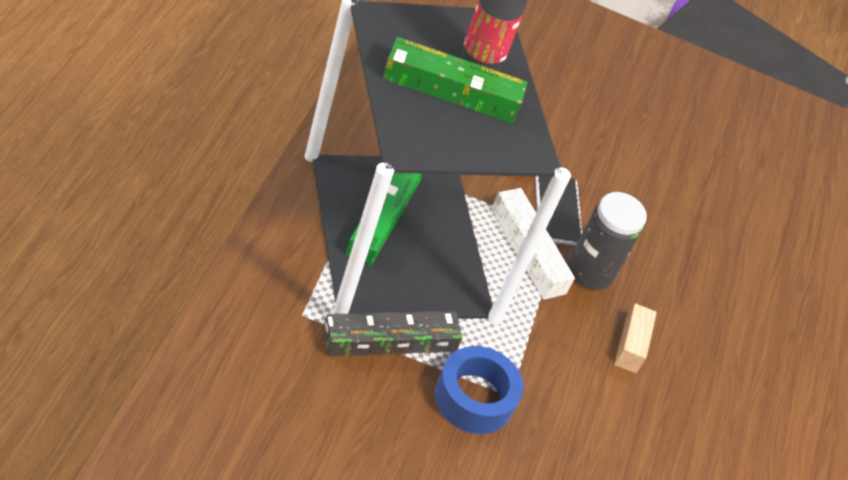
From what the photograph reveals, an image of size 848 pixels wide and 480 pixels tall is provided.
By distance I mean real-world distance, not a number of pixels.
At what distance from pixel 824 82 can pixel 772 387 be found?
48.09 inches

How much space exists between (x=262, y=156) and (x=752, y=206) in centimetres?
126.4

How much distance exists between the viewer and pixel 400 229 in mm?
1974

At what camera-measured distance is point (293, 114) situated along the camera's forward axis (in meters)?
3.145

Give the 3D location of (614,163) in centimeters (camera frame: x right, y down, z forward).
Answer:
(32.3, -13.0, 218.9)

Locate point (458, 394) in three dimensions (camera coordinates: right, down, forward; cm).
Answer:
(4.7, 21.0, 175.5)

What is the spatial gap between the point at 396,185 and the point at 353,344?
300 millimetres

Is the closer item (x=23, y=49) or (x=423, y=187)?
(x=423, y=187)

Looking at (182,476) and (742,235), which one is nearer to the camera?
(182,476)

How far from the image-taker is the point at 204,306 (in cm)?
180.8

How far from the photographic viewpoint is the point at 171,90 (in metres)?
3.101

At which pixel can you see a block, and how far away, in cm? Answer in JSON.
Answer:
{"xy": [635, 338], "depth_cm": 190.2}

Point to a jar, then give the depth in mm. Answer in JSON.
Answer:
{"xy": [607, 240], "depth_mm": 1906}

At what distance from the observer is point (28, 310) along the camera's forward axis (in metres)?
2.621

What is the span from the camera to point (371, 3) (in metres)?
1.798

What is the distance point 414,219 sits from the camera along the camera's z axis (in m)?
1.994

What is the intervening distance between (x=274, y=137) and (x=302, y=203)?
1141 millimetres

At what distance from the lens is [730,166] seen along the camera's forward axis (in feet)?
7.393

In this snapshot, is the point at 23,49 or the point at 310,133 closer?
the point at 310,133
